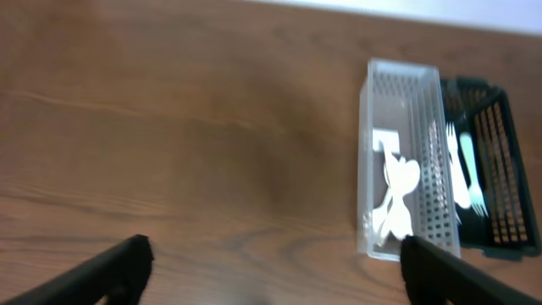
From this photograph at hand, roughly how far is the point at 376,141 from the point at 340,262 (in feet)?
0.78

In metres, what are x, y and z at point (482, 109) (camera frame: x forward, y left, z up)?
(0.514, -0.397, 0.081)

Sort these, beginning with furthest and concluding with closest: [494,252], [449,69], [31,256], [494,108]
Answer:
[449,69], [494,108], [31,256], [494,252]

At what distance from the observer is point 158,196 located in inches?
18.99

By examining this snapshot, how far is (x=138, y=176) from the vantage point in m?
0.49

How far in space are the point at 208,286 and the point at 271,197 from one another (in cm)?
17.4

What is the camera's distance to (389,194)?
493 mm

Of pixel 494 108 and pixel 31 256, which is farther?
pixel 494 108

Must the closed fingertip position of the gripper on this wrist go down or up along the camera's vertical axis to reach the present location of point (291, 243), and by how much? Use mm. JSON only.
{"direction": "down", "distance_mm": 118}

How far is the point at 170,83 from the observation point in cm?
56.9

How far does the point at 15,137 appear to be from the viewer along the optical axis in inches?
20.28

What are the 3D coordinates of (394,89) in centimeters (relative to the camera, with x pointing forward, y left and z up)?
(54.8, -24.4, 12.7)

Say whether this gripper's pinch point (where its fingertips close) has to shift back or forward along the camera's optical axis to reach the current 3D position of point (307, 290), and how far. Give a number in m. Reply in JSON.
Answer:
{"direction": "forward", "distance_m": 0.339}

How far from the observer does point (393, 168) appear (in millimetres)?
503

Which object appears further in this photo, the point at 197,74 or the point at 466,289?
the point at 197,74

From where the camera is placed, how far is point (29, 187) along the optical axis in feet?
1.58

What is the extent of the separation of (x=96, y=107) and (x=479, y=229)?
0.74 metres

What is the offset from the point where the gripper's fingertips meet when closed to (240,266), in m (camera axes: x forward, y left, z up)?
(0.349, 0.050, -0.150)

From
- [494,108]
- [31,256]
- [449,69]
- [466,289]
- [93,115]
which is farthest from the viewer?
[449,69]

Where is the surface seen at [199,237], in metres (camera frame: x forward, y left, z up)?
(0.459, 0.122, -0.142)

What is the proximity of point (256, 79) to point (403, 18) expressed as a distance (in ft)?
1.30

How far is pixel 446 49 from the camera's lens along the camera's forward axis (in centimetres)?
62.8

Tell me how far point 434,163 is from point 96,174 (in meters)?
0.59

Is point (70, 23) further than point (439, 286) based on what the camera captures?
Yes

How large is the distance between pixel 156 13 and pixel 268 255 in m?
0.59

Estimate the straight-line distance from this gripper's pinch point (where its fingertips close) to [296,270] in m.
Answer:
0.39

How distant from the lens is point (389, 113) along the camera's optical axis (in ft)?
1.83
